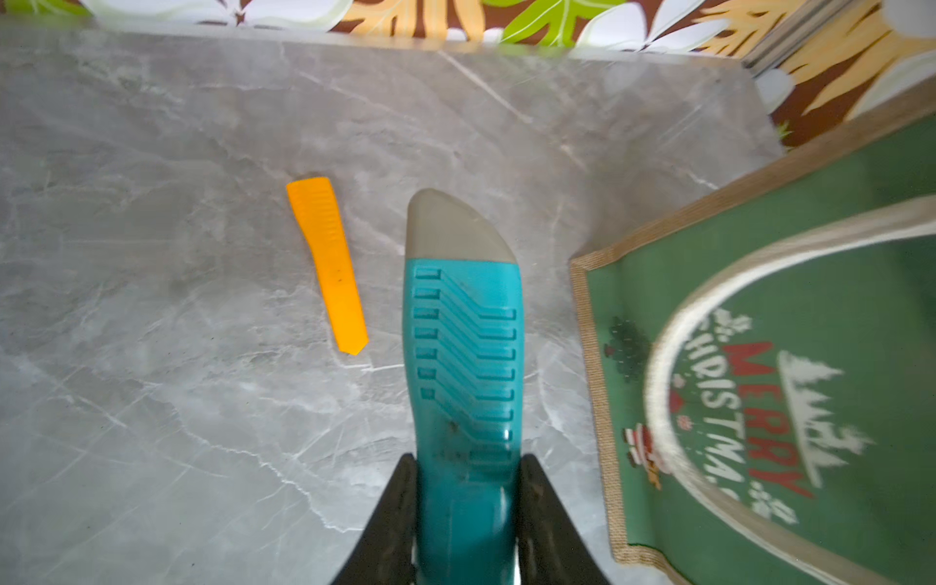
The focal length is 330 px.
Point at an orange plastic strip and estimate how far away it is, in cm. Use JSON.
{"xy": [328, 263], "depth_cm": 25.9}
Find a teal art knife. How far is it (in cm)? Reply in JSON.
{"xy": [464, 343], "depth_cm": 8.6}
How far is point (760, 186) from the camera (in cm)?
18.6
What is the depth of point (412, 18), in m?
0.356
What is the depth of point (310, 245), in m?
0.260
